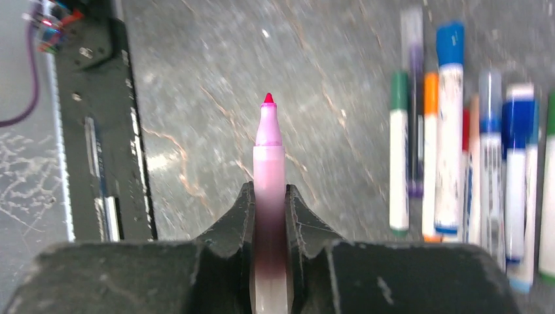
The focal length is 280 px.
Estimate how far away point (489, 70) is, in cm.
18.2
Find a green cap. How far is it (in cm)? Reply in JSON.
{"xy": [399, 81], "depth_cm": 21.1}
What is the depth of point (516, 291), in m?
0.187
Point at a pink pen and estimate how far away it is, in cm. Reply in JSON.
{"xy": [268, 299], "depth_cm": 11.8}
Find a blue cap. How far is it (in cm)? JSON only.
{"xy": [449, 35], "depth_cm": 19.0}
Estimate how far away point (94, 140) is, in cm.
32.8
